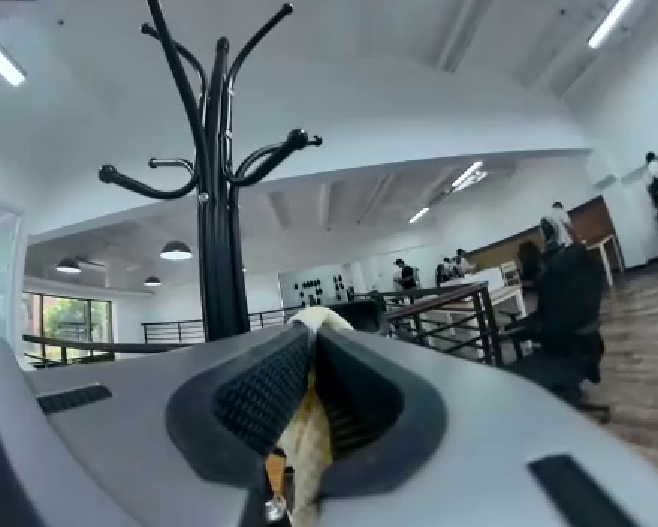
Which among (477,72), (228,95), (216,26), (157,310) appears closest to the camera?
(228,95)

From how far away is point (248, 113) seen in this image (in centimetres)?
172.6

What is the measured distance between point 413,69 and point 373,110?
3.183ft

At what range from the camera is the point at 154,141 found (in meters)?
1.543

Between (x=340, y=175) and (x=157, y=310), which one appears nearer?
(x=340, y=175)

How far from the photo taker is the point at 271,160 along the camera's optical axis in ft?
0.702

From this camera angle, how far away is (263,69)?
1.804 m

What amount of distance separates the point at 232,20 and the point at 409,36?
6.361 ft

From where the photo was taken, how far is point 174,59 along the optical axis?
0.147m

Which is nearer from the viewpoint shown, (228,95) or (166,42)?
(166,42)

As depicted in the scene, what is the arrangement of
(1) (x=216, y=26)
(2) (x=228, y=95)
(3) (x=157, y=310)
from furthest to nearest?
1. (3) (x=157, y=310)
2. (1) (x=216, y=26)
3. (2) (x=228, y=95)

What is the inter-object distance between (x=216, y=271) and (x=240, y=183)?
0.339ft

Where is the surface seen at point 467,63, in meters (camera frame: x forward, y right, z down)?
(1.956, 1.871, -2.445)

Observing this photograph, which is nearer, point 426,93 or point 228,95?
point 228,95

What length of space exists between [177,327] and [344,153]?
691.1cm

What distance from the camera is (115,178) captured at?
0.179m

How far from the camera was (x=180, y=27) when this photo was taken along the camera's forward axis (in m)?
1.163

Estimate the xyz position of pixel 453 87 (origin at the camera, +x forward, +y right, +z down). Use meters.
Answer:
(1.972, 1.531, -1.974)

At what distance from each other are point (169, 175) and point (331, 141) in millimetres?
1441

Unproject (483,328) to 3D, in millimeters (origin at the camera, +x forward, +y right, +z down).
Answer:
(1778, 1323, 602)

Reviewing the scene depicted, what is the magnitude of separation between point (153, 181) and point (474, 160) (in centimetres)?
312.3

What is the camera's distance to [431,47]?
71.34 inches

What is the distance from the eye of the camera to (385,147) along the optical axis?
5.813 ft
